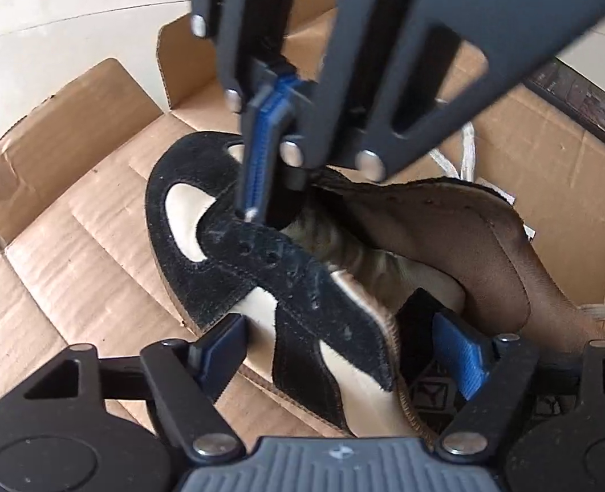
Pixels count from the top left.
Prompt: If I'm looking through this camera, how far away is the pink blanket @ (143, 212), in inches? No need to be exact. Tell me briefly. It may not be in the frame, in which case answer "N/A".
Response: N/A

